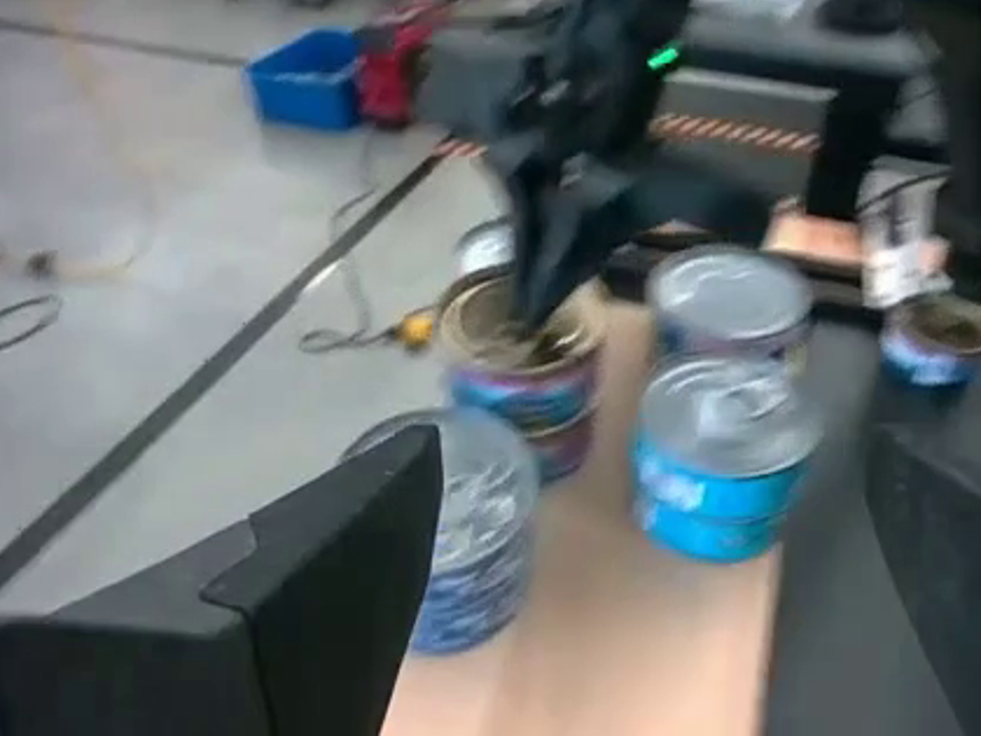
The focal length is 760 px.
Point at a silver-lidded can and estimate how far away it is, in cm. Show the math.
Pixel: (729, 295)
Edges: (648, 294), (808, 314)
Apparent size = √((808 − 648)² + (314 − 294)²) = 161 px
Real size ≈ 8.8 cm
Distance from the camera = focal length × real size / apparent size = 760 × 8.8 / 161 = 41.5 cm
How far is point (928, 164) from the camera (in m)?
1.01
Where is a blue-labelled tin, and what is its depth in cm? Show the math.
Pixel: (729, 424)
Edges: (636, 438), (818, 438)
Apparent size = 818 − 636 = 182 px
Real size ≈ 8.3 cm
Distance from the camera = focal length × real size / apparent size = 760 × 8.3 / 182 = 34.7 cm
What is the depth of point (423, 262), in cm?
227.0
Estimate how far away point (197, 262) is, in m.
2.22
